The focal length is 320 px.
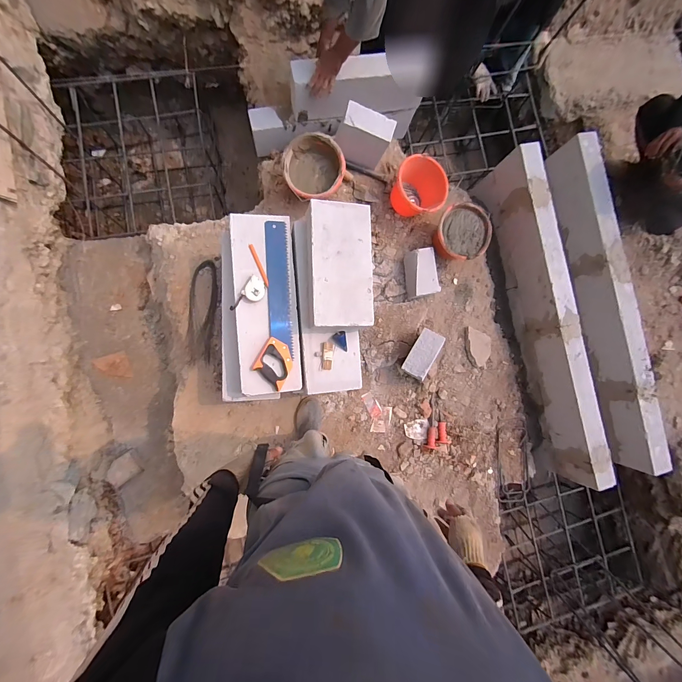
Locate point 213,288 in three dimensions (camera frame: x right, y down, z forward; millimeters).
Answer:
(-516, -214, 1295)

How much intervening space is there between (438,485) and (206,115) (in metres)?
2.526

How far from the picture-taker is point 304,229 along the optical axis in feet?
3.575

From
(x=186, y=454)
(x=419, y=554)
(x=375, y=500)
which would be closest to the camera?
(x=419, y=554)

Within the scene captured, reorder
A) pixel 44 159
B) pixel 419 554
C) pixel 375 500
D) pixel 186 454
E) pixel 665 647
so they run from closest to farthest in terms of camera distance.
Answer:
1. pixel 419 554
2. pixel 375 500
3. pixel 186 454
4. pixel 44 159
5. pixel 665 647

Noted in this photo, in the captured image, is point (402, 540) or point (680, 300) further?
point (680, 300)

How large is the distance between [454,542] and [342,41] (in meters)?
1.592

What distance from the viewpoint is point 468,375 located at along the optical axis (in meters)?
1.510

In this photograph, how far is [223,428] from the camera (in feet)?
4.195

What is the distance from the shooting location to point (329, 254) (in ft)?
3.319

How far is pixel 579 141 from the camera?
57.10 inches

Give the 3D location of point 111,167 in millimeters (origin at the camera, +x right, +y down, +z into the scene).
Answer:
(-1529, -1156, 2133)

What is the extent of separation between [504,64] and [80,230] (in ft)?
8.722

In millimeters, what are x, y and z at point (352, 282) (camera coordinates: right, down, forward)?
(36, -188, 1025)

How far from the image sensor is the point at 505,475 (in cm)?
152.1

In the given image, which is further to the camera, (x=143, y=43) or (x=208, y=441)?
(x=143, y=43)

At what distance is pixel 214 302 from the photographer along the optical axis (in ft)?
4.263

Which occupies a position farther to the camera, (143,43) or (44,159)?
(143,43)

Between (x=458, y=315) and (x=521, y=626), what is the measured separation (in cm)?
198.6

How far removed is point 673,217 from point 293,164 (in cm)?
158.8

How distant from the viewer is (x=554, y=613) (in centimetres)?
190.5

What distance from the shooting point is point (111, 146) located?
6.902 feet

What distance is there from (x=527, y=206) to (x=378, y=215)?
65.6cm
